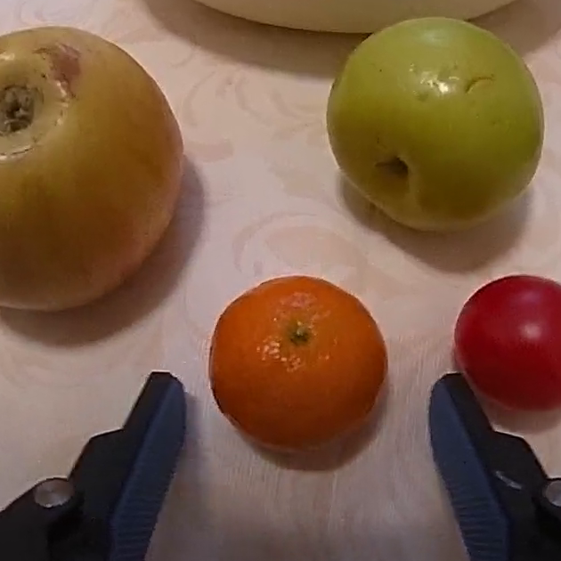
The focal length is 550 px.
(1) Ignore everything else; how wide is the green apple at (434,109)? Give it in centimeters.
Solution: ~5 cm.
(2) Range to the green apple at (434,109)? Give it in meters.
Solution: ~0.11 m.
